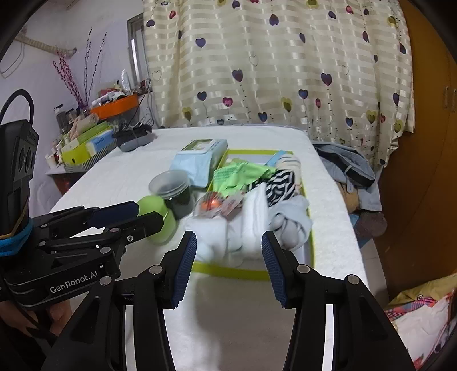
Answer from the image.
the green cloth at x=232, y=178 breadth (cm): 4.2
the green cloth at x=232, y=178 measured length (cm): 8.1
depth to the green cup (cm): 22.9
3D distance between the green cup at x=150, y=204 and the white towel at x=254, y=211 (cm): 14.4
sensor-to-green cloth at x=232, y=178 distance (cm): 26.7
